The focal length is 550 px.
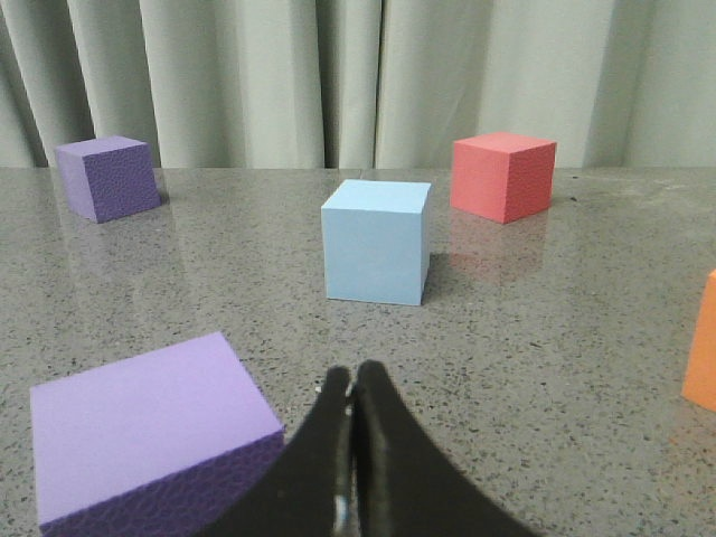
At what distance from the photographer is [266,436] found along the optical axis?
151 mm

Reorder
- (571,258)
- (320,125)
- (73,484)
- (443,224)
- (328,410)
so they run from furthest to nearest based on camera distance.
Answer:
1. (320,125)
2. (443,224)
3. (571,258)
4. (73,484)
5. (328,410)

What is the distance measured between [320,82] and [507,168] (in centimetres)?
26.8

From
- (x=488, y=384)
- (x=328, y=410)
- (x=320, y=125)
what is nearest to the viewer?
(x=328, y=410)

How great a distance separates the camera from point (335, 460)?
78 millimetres

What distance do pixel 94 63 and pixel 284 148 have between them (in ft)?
0.763

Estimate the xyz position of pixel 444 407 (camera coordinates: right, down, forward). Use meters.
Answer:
(0.040, 0.068, 0.248)

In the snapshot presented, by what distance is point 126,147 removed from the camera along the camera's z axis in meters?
0.487

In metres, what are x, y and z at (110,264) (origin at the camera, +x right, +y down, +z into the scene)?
(-0.177, 0.007, 0.402)

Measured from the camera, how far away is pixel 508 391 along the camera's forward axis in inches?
10.13

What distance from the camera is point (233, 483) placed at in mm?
150

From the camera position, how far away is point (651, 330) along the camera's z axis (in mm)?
301

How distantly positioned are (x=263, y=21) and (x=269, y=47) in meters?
0.025

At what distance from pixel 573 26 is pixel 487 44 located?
86 mm

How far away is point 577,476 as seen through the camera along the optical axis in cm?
21.0

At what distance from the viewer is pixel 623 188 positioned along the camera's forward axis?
0.531m

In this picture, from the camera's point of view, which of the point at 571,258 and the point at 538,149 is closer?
the point at 571,258

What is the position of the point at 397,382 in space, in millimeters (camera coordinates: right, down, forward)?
(21, 61, 266)

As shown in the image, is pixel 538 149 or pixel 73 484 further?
pixel 538 149

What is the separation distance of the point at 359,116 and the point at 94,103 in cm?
31.0

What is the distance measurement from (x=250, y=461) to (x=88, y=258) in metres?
0.318

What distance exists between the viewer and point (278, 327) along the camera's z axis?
316 millimetres

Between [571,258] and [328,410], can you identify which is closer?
[328,410]
